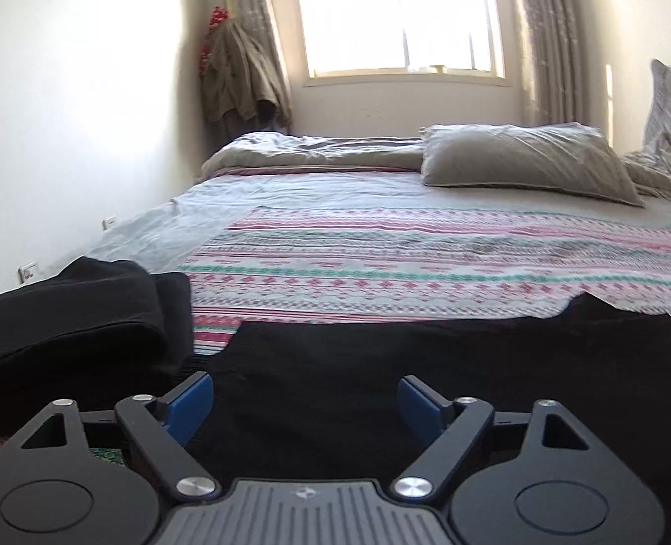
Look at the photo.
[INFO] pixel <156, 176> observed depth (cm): 168.3
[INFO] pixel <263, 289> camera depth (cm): 45.9
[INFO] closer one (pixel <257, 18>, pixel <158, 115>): pixel <158, 115>
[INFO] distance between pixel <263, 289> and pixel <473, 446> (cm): 40.4
